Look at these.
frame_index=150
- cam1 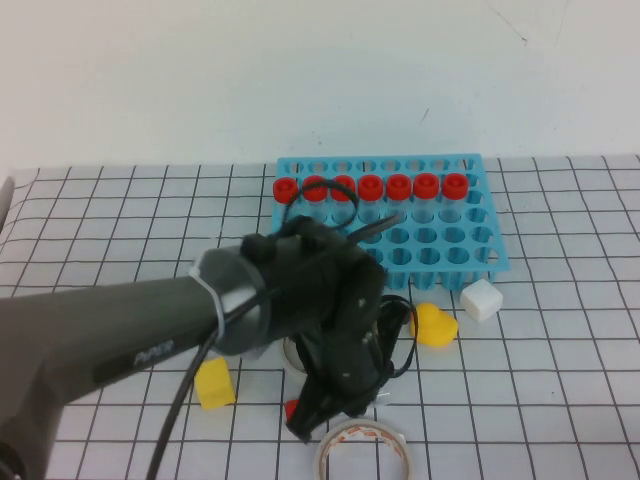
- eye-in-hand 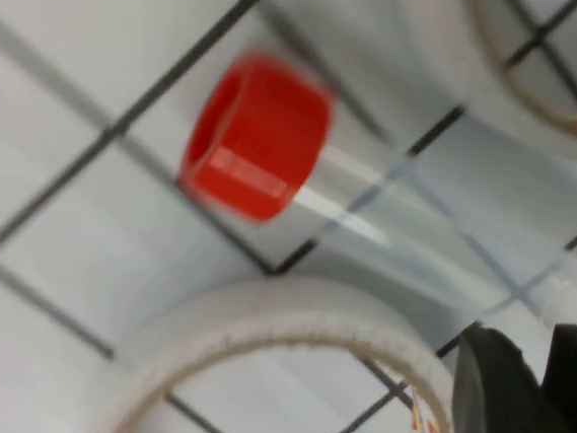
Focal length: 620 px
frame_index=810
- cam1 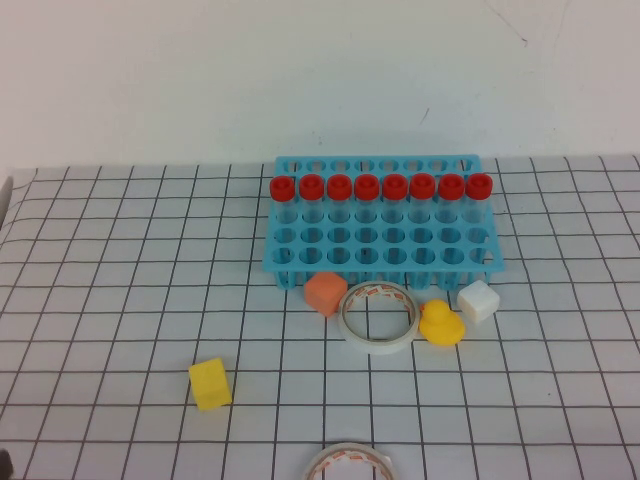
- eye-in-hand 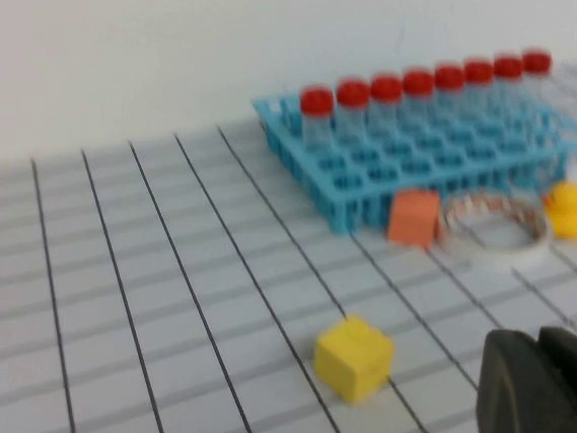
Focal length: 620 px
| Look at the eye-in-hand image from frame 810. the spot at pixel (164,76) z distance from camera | 24.0 in |
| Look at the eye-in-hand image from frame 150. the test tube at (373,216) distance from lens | 5.4 in |
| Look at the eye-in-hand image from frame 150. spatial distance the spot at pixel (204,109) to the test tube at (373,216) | 1.7 in |
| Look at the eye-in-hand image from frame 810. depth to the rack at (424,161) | 20.3 in |
